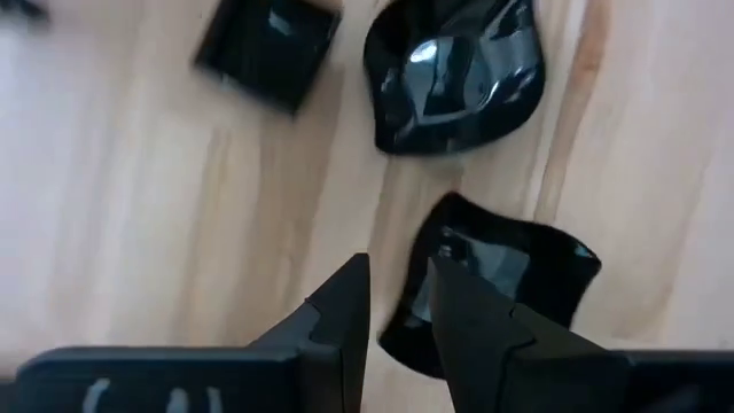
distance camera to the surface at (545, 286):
20 cm
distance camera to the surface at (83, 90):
21 cm
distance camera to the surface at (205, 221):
22 cm
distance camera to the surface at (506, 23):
19 cm
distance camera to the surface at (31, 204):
22 cm
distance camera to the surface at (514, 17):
19 cm
